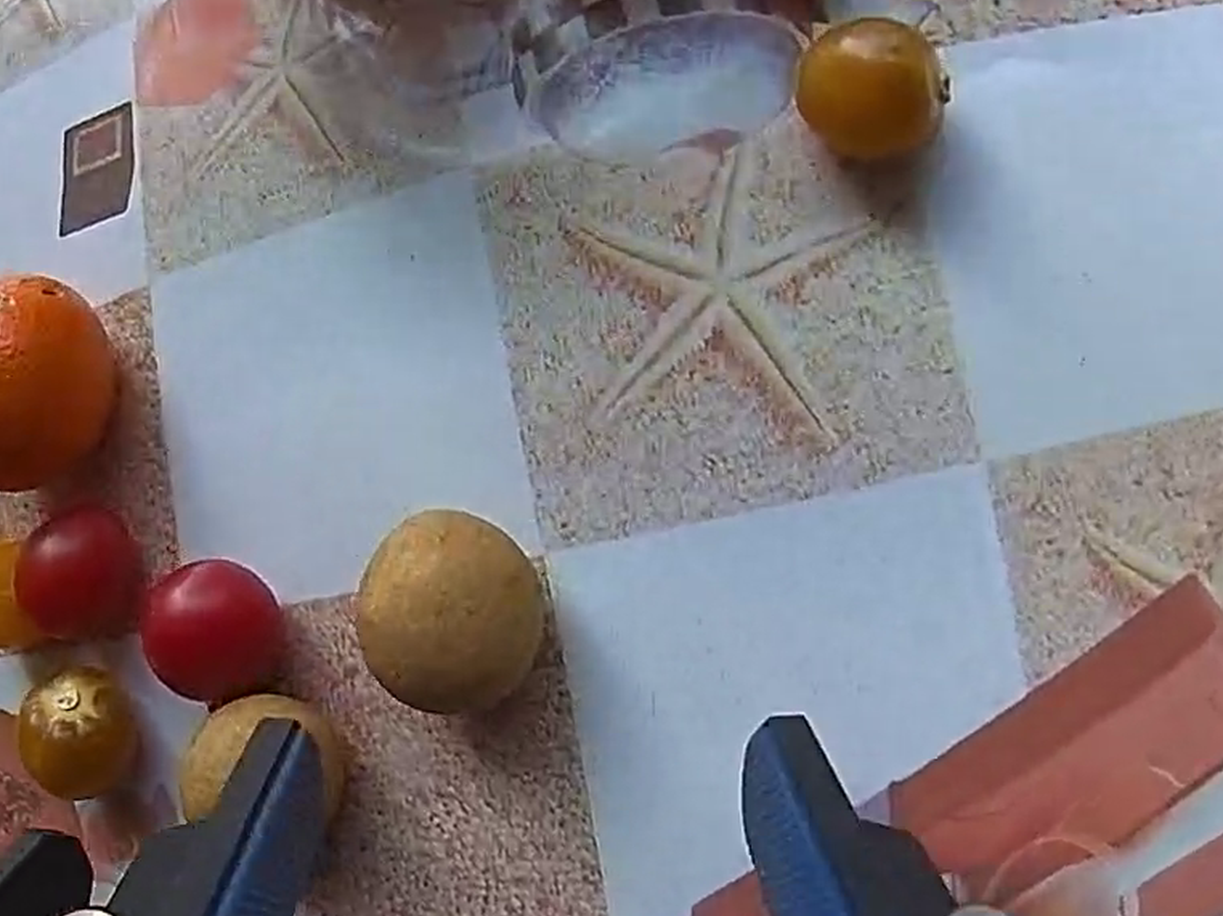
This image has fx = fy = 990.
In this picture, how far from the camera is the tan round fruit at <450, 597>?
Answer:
around 12.7 cm
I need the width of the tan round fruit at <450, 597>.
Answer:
around 2.5 cm
